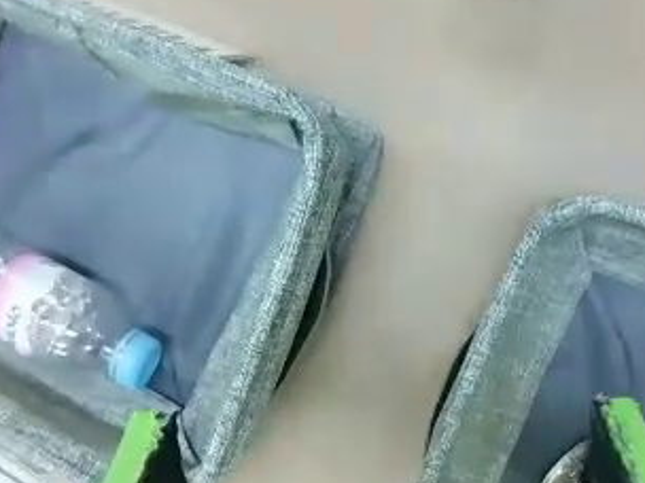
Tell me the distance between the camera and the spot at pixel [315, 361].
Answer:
41.9 centimeters
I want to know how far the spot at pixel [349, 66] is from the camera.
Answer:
41.6 centimeters
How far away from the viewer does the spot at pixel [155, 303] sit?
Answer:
43.5 centimeters
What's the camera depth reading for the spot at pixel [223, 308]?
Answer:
42.4 centimeters
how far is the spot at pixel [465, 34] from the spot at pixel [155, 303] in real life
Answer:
23.1 centimeters
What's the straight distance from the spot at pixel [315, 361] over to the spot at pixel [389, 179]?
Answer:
10.8 centimeters
